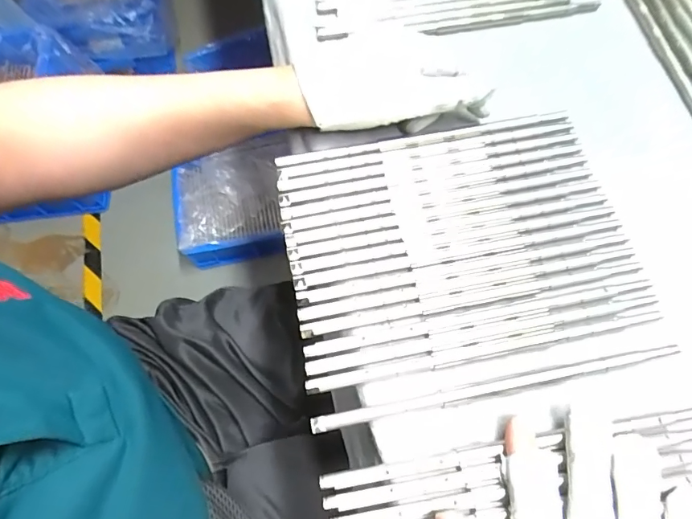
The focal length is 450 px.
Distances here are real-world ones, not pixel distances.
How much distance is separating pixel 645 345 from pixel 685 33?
27.1 centimetres

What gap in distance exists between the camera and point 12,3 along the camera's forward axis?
0.916 m

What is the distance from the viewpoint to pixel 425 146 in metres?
0.318

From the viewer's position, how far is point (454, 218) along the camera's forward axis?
0.300 meters

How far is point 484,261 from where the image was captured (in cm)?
28.4

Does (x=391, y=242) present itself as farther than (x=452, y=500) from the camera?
Yes

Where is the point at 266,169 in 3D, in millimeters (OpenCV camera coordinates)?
(-182, -205, 1037)

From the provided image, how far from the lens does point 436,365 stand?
261 mm

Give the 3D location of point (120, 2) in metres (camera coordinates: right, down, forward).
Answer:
(-0.556, -0.635, 1.119)

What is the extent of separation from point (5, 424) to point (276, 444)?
12.44 inches

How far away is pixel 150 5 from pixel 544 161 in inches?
43.56

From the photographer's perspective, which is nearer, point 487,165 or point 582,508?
point 582,508

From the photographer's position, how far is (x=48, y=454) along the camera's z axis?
0.181 meters

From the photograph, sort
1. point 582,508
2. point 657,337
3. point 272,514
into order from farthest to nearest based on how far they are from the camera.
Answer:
point 272,514 → point 657,337 → point 582,508

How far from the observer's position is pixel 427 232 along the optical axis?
294mm

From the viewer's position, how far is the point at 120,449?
198mm

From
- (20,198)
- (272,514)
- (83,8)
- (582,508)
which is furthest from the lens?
(83,8)

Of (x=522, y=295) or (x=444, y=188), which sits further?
(x=444, y=188)

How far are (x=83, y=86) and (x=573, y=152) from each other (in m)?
0.329

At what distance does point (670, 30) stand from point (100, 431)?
18.58 inches

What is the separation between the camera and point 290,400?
1.471 feet

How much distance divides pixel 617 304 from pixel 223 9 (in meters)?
1.284

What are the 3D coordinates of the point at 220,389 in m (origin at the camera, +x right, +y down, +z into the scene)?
(-0.119, 0.123, 0.430)
